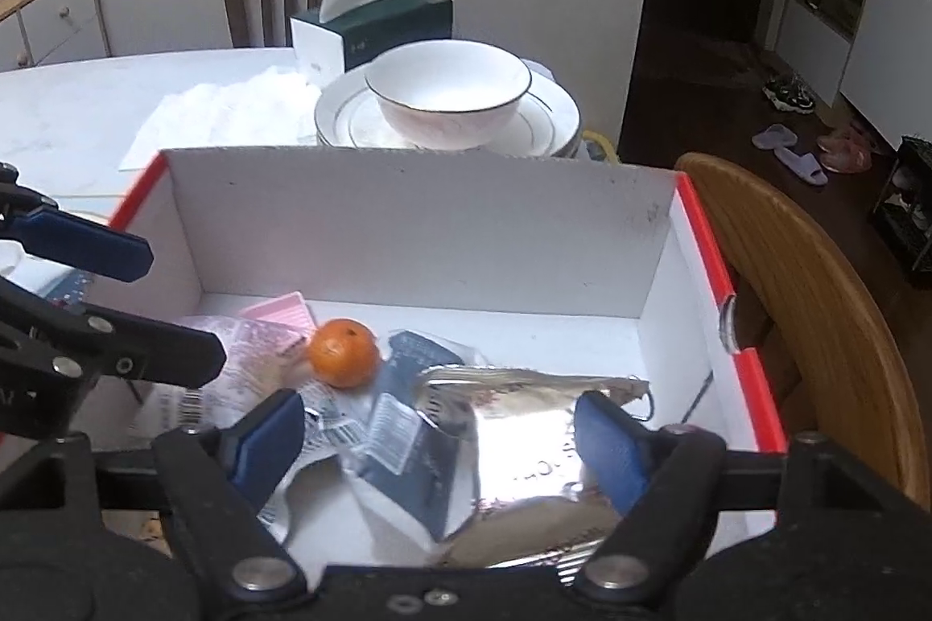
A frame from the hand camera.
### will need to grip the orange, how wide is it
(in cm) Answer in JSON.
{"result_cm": 3.6}

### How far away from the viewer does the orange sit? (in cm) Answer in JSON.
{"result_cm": 30.4}

